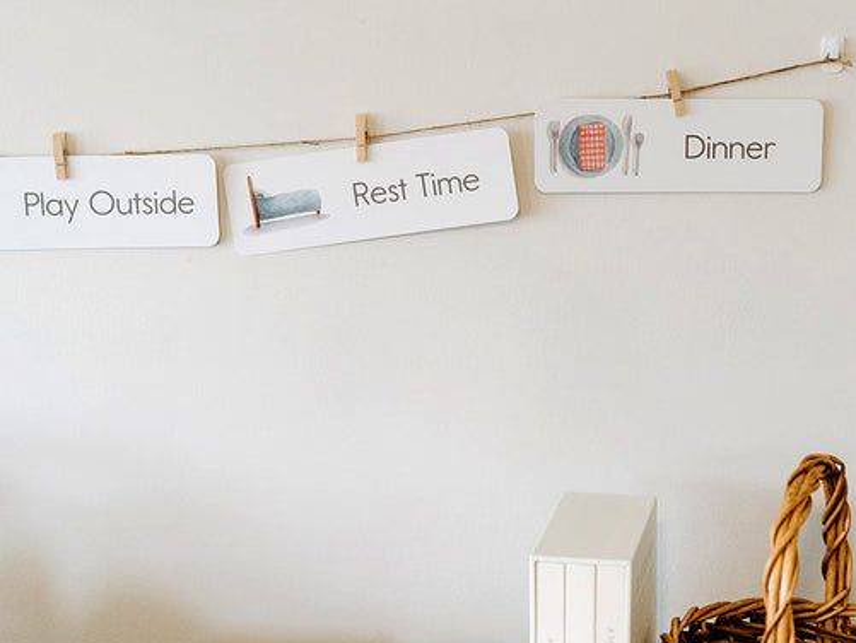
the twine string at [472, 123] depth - 1.29 m
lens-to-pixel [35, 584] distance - 1.38 m
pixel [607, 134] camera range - 1.28 m
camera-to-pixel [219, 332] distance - 1.33 m
